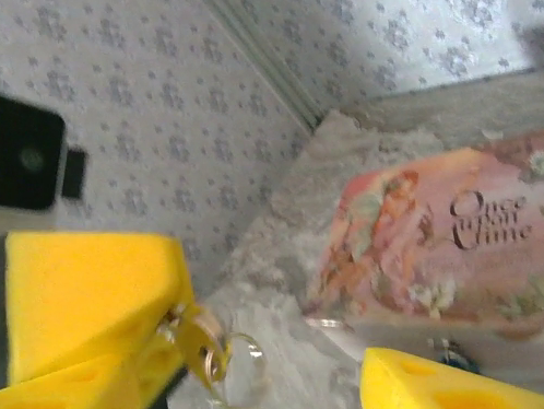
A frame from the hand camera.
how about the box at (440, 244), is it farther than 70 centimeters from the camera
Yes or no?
No
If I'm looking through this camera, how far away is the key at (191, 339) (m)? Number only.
0.100
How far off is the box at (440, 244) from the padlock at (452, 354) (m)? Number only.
0.083
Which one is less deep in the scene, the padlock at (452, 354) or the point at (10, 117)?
point at (10, 117)
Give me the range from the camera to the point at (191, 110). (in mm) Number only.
725
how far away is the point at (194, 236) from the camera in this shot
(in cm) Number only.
74.0
